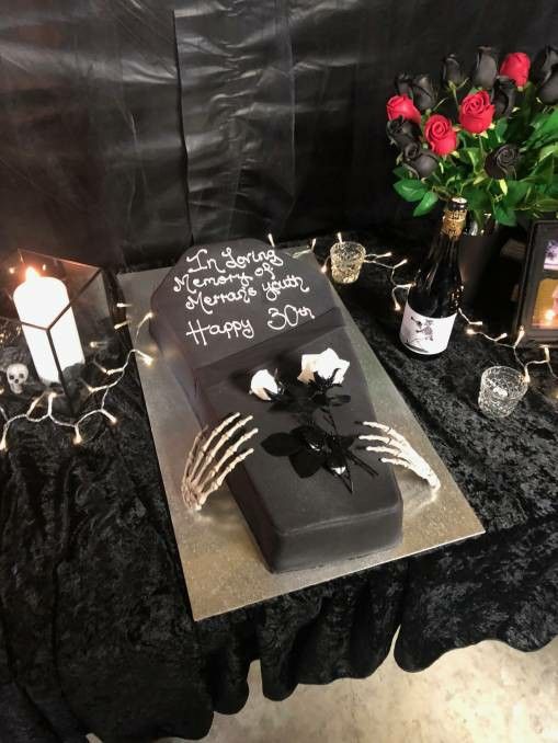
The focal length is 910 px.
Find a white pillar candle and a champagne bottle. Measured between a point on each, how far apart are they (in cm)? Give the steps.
White pillar candle: pixel (43, 313), depth ≈ 125.8 cm
Champagne bottle: pixel (436, 288), depth ≈ 135.7 cm
Difference in the image plane ≈ 56.2 cm
Depth difference = 135.7 - 125.8 = 9.9 cm
Straight-line distance = √(difference in the image plane² + depth difference²) = √(56.2² + 9.9²) = 57.1 cm
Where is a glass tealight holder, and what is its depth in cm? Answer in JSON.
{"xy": [501, 390], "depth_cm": 133.0}
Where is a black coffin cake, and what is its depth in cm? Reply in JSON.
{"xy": [272, 335], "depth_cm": 130.9}
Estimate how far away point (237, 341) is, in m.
1.298
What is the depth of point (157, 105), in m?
1.394
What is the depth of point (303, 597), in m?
1.153
